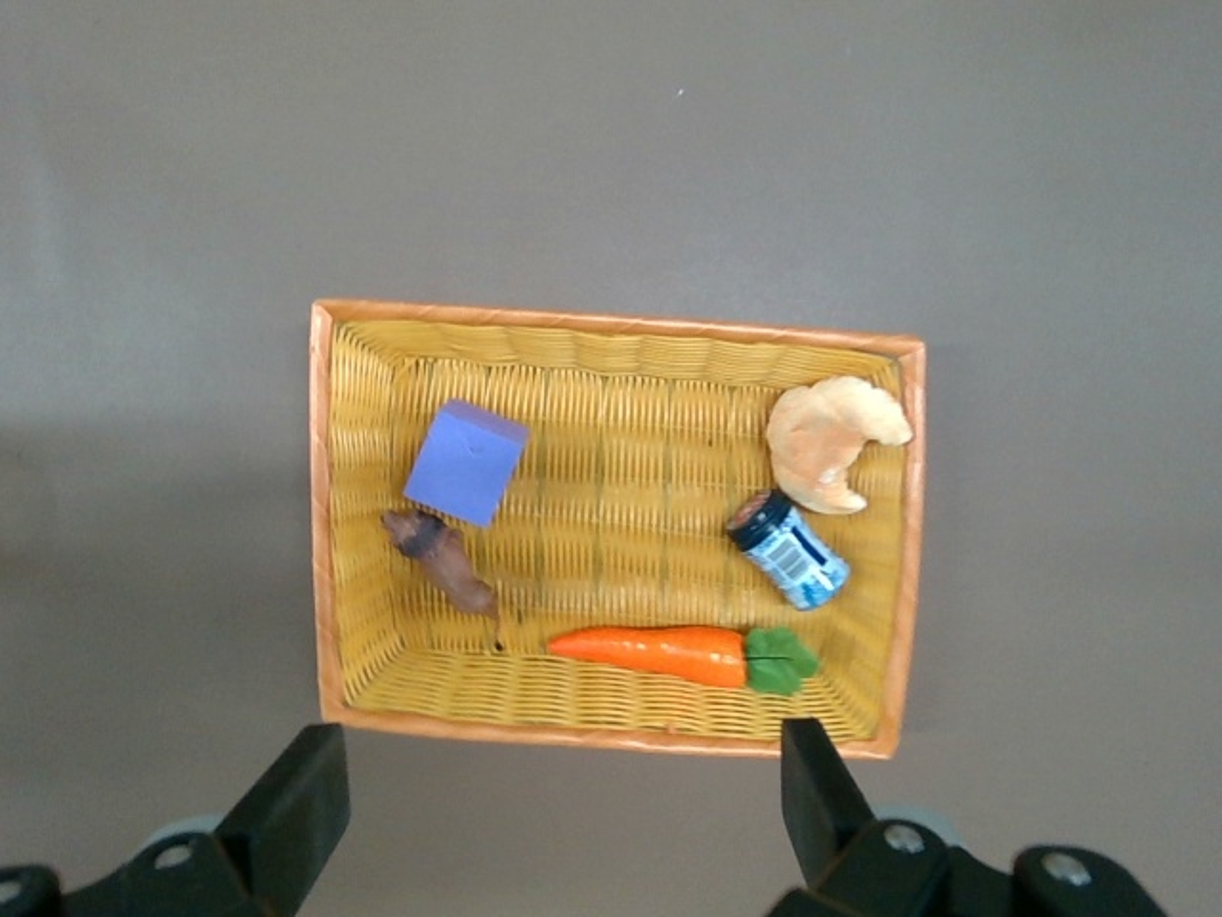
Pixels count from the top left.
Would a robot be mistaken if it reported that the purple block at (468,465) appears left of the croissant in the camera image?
No
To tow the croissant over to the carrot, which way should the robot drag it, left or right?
Left
